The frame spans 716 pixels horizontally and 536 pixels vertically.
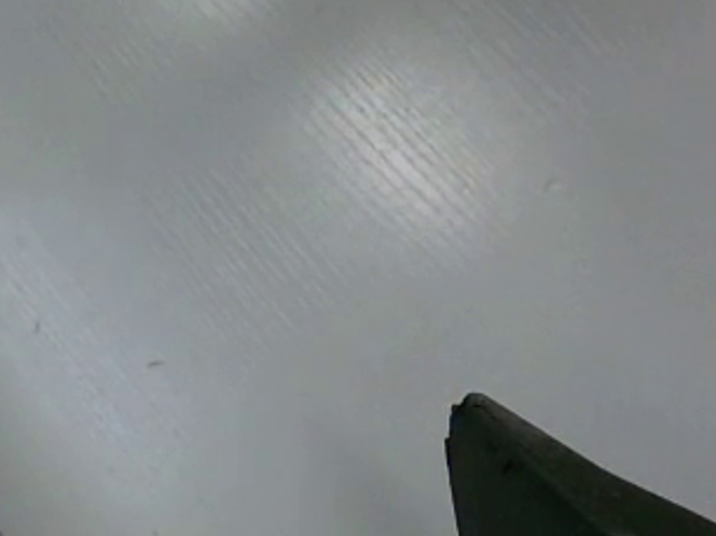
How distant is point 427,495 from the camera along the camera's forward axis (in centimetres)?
36.6

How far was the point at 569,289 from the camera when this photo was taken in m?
0.359

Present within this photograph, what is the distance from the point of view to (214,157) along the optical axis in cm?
38.3

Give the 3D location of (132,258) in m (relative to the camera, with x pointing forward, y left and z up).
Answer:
(0.388, 0.097, 0.004)

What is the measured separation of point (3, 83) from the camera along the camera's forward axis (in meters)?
0.399

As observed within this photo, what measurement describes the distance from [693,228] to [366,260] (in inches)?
4.75

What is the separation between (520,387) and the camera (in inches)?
14.21

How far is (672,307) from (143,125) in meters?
0.222

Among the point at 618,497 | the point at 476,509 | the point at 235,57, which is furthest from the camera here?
the point at 235,57

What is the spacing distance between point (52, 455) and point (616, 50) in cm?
28.4

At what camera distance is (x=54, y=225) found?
394 mm

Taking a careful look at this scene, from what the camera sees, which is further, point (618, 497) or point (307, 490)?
point (307, 490)

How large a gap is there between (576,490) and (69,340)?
32.6 centimetres

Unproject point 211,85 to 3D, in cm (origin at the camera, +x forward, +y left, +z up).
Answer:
(38.4, 6.2, 7.7)

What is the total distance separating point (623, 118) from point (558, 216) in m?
0.043

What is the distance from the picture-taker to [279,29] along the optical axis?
38.0 cm

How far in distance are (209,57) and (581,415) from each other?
8.14 inches

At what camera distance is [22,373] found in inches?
15.55

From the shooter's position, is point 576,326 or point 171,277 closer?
point 576,326

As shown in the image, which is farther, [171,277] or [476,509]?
[171,277]

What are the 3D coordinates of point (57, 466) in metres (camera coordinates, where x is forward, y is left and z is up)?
(0.392, 0.133, -0.088)

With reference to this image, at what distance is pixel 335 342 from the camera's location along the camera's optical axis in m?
0.373

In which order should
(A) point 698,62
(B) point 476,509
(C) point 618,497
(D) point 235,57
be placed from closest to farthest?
(C) point 618,497
(B) point 476,509
(A) point 698,62
(D) point 235,57
